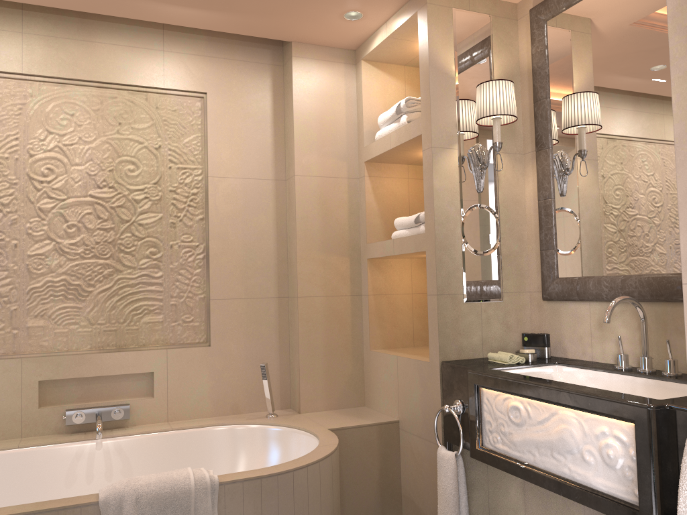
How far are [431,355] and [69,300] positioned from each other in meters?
1.72

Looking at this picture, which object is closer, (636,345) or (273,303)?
(636,345)

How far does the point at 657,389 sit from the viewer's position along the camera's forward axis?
1.97m

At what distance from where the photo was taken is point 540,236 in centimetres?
262

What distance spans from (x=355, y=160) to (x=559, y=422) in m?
1.87

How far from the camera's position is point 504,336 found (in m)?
2.67

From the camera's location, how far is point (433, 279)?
2.57 m

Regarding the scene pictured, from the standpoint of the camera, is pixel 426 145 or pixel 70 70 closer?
pixel 426 145

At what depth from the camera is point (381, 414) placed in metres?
3.00

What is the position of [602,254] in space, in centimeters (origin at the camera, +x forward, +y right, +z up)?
(233, 101, 1)

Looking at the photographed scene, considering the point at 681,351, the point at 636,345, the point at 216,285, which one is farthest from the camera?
the point at 216,285

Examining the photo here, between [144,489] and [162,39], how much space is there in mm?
2208

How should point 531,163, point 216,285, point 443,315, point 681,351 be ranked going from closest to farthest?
point 681,351
point 443,315
point 531,163
point 216,285

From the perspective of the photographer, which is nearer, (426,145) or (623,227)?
(623,227)

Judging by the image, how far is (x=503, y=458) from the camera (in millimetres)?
2073

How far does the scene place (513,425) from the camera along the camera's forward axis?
6.76 ft

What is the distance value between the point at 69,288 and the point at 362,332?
149 centimetres

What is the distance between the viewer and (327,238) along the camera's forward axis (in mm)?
3181

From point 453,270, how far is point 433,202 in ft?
1.02

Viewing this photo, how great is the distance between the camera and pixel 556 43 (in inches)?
100

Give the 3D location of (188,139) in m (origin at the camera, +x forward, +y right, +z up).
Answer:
(3.10, -0.80, 0.61)

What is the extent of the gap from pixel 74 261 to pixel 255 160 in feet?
3.43

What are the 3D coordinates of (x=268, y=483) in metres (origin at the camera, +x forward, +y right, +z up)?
(2.07, -0.26, -0.79)
